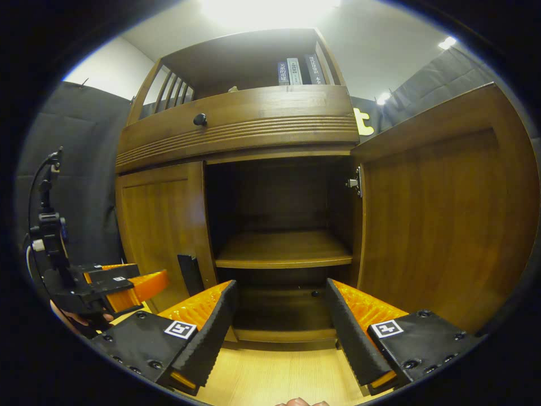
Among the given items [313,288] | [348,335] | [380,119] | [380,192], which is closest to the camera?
[348,335]

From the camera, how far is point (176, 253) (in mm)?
327

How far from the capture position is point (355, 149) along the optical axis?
26.0 cm

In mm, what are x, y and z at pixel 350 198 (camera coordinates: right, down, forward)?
(156, -10, 326)

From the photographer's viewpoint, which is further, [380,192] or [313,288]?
[313,288]

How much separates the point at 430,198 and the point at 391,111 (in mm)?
1215

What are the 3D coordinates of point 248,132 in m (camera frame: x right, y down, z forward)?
(-0.039, -0.140, 0.292)

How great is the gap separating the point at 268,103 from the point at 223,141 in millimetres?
115

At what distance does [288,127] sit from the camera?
0.284 metres

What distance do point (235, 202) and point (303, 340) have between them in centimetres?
59.9

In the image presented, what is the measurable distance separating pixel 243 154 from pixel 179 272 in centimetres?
30.5

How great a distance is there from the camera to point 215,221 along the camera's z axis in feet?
1.234

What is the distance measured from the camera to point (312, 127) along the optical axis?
0.278 m

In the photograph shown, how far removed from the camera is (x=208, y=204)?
0.325 meters

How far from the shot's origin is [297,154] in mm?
295

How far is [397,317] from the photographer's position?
0.064m

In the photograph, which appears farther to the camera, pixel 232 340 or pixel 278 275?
pixel 278 275
